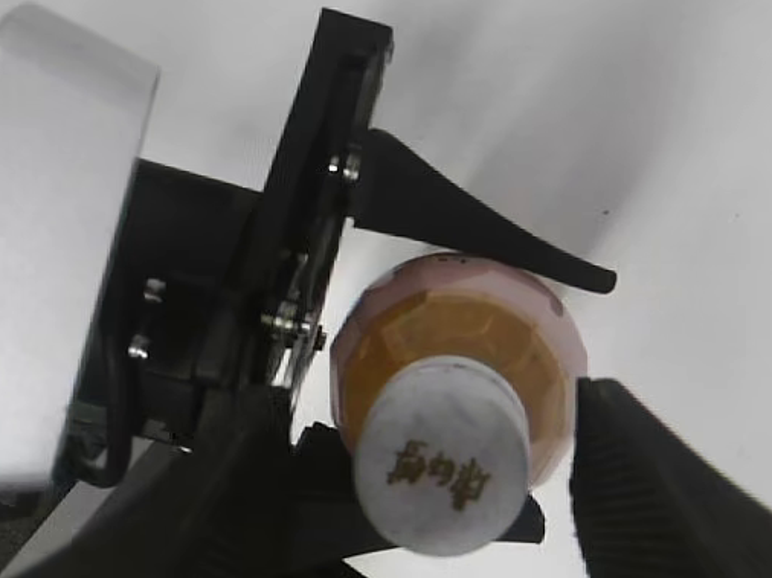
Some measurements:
gripper lateral delta to the cap seen at (x=441, y=458) (mm; use signs: + is right) = +1
